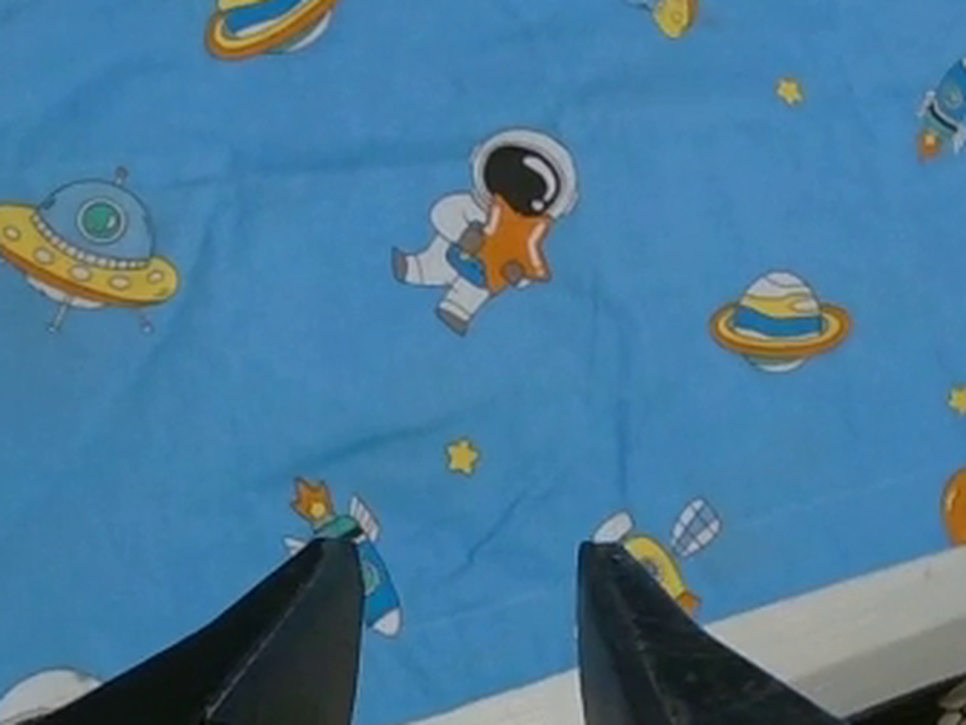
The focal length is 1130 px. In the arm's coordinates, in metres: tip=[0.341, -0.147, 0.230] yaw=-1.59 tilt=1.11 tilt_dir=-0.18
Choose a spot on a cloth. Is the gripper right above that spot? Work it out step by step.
Cloth: pixel (470, 156)
Going straight down, the gripper lands at: (271, 619)
Offset right in the image ≈ 0.062 m
Offset up in the image ≈ 0.159 m
Image right, in the arm's axes = (cos(yaw), sin(yaw)) = (cos(-1.59), sin(-1.59)) = (-0.019, -1.000)
Image up, in the arm's axes = (-sin(yaw), cos(yaw)) = (1.000, -0.019)
Move = offset right × image right + offset up × image up = 0.062 × (-0.019, -1.000) + 0.159 × (1.000, -0.019) = (0.158, -0.065) m
Goal = tip + move = (0.341, -0.147) + (0.158, -0.065) = (0.499, -0.212) m
Distance to move = √(0.158² + (-0.065)²) = 0.171 m
Lined up (within 0.02 m)? 0.171 ≥ 0.02, so no
